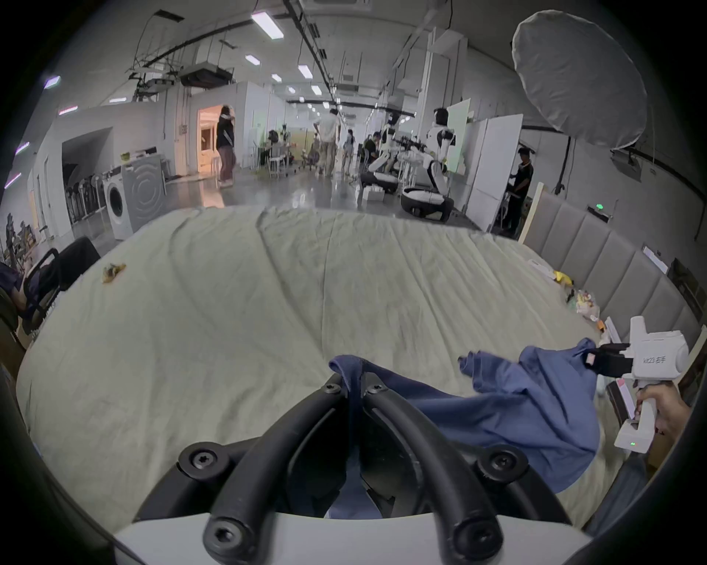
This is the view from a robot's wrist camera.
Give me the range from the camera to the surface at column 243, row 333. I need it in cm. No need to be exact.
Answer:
29 centimeters or so.
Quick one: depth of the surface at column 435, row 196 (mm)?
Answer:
I'd say 2483 millimeters.
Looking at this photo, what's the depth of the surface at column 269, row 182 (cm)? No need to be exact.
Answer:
The depth is 383 centimeters.
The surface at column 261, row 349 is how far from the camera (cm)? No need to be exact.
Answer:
Approximately 27 centimeters.
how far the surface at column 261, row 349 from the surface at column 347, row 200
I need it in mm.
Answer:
I'd say 3080 millimeters.
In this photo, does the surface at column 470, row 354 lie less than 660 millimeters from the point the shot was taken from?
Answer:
Yes.
